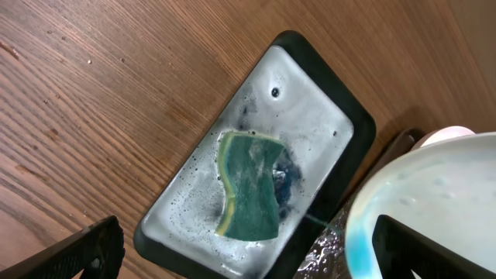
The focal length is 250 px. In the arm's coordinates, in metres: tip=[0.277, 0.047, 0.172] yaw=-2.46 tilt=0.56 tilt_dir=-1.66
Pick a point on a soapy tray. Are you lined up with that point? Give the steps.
Soapy tray: at (194, 209)
Spot straight below the gripper: (177, 160)
Gap right in the picture ~ 0.017 m
Gap up in the picture ~ -0.054 m
Picture right, in the arm's axes = (cos(yaw), sin(yaw)) = (cos(-2.46), sin(-2.46)) = (-0.777, -0.630)
Picture up, in the arm's axes = (-sin(yaw), cos(yaw)) = (0.630, -0.777)
Move = gap right * picture right + gap up * picture up = 0.017 * (-0.777, -0.630) + (-0.054) * (0.630, -0.777) = (-0.047, 0.031) m
Goal = tip + move = (0.277, 0.047) + (-0.047, 0.031) = (0.230, 0.078) m
Distance to move = sqrt((-0.047)**2 + 0.031**2) = 0.056 m
Lined up (within 0.02 m)? 0.056 >= 0.02, so no
